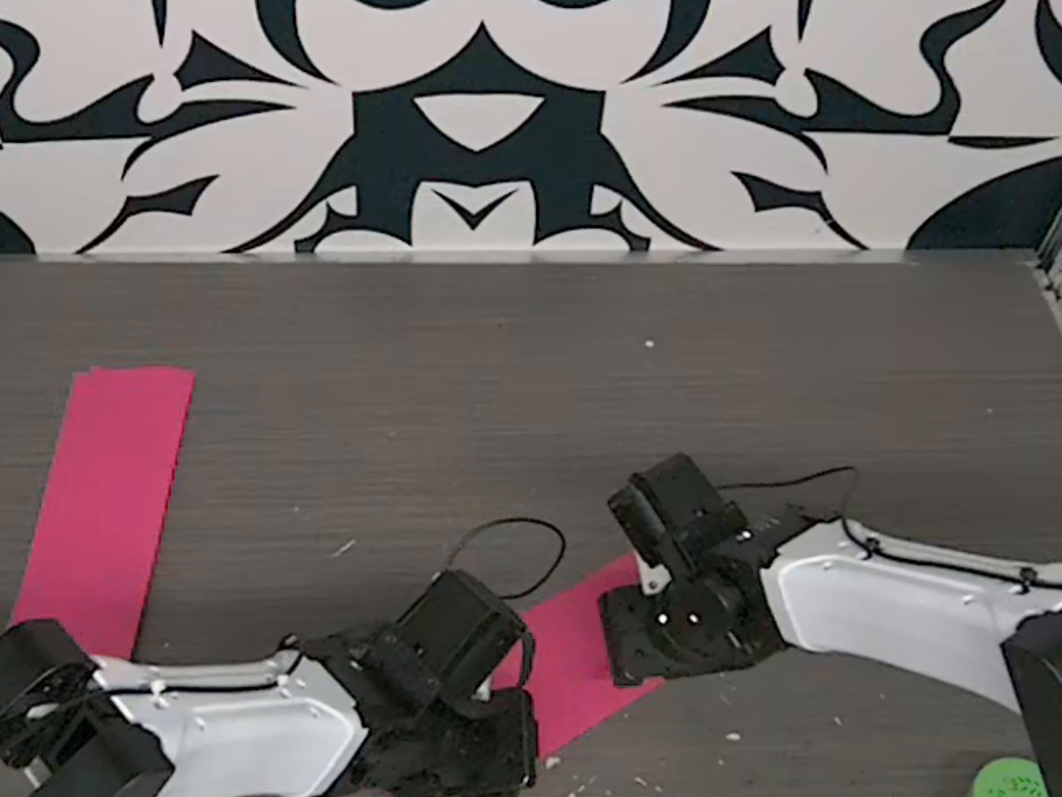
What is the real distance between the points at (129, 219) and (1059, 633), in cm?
94.9
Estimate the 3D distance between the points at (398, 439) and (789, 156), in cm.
46.2
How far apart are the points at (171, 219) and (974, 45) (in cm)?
75.8
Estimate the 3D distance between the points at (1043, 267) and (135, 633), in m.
0.952
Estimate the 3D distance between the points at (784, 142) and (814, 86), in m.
0.060
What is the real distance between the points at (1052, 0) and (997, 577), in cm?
69.9
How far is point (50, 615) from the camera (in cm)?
98.9
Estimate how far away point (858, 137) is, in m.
1.165
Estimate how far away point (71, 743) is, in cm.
51.8
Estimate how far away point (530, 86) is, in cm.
112.2
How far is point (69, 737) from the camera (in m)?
0.519
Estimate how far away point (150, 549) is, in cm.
101.2
